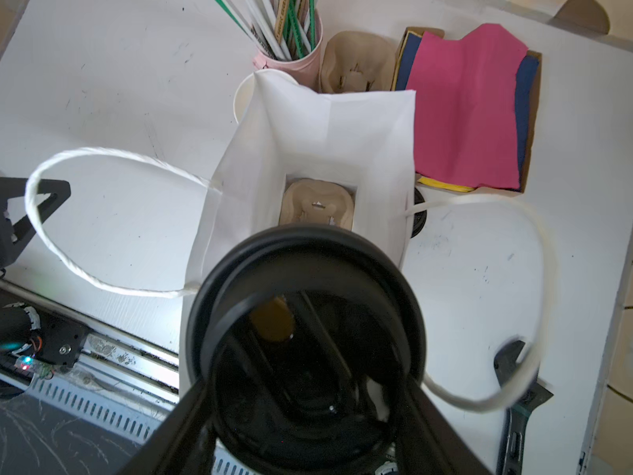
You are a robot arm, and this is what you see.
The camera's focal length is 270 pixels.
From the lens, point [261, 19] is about 32 cm away.
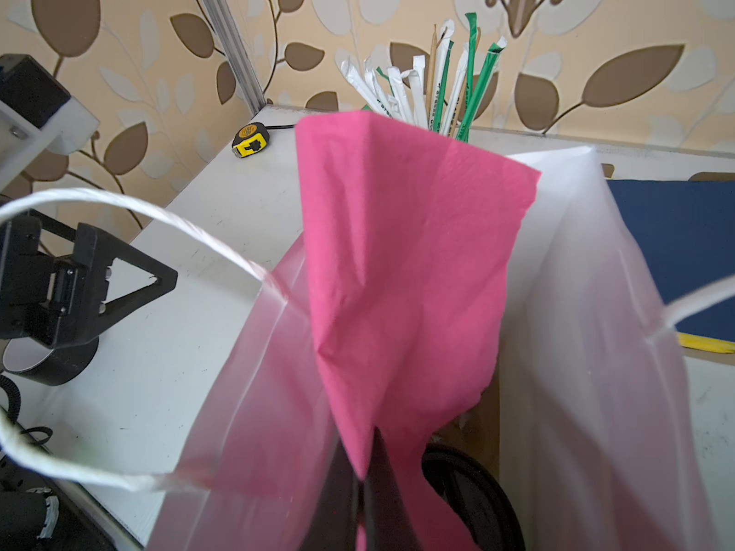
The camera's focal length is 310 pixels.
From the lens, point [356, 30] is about 57 cm away.
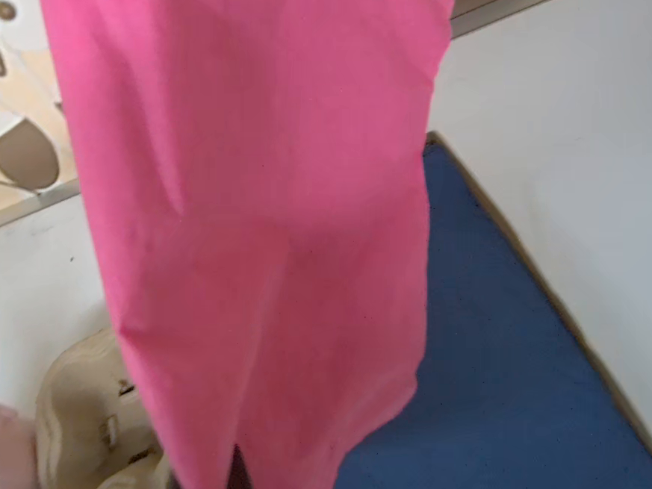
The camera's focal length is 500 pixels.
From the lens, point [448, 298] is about 30 cm away.
